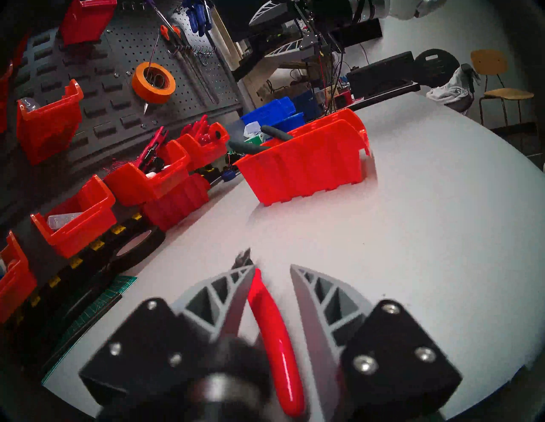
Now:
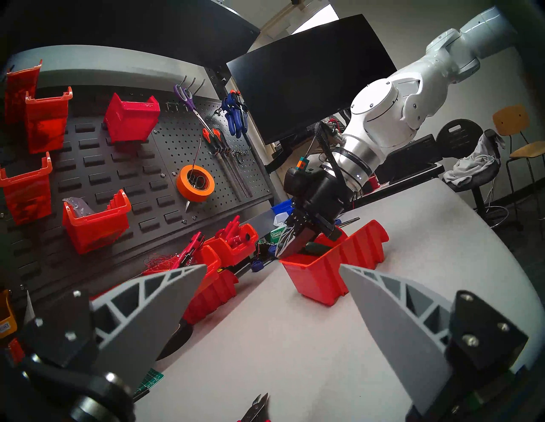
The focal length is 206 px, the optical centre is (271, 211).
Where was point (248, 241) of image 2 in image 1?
[218, 139]
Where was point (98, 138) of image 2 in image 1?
[51, 46]
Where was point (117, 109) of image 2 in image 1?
[75, 10]
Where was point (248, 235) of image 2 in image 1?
[218, 134]
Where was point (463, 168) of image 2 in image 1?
[436, 96]
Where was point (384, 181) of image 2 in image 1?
[359, 96]
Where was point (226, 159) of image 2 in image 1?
[188, 59]
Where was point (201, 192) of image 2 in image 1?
[160, 91]
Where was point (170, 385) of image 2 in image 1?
[144, 283]
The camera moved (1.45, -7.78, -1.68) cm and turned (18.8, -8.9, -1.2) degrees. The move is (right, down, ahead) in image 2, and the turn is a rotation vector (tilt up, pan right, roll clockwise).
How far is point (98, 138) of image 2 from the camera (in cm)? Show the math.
Same point in image 1: (51, 46)
Lens distortion: too large to triangulate
Depth: about 47.1 cm
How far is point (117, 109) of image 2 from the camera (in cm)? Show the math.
Same point in image 1: (75, 10)
Lens distortion: too large to triangulate
Depth: about 42.9 cm
